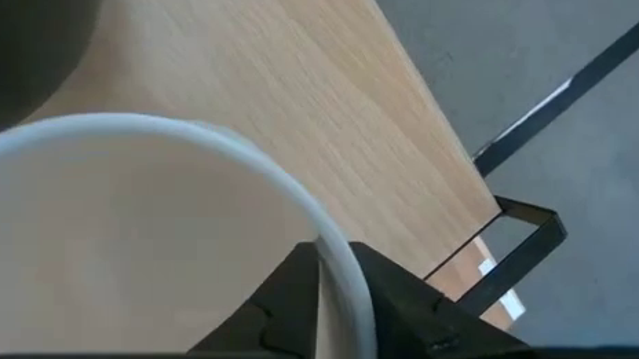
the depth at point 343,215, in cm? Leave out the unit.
18.4
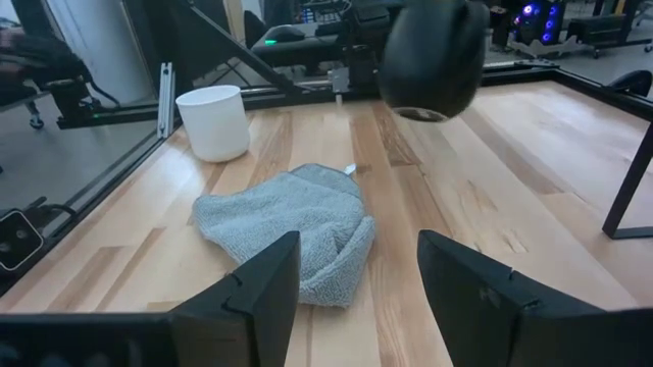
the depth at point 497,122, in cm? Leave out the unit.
50.1
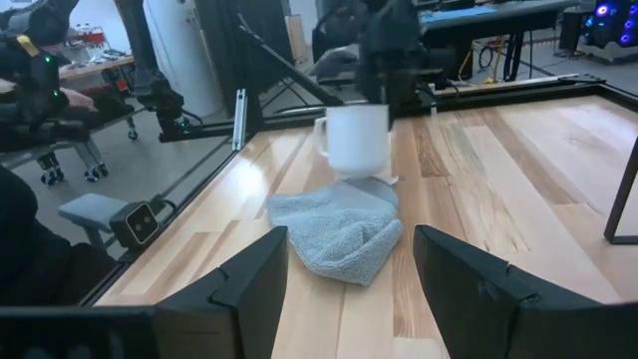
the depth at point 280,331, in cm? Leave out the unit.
28.0
